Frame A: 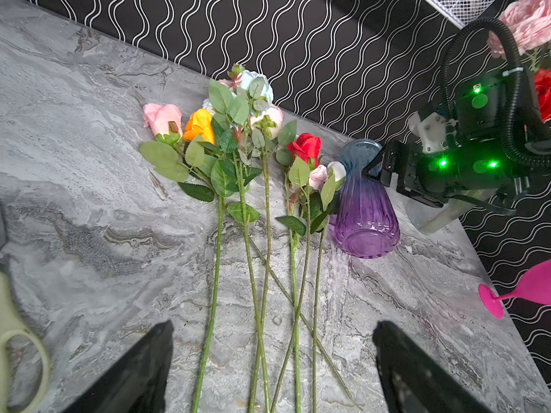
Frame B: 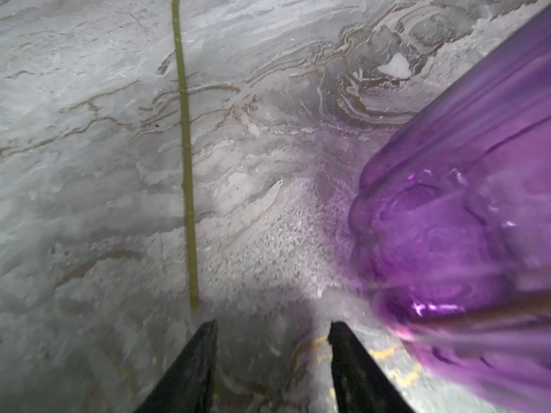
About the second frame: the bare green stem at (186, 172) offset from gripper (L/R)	Left: 47 mm
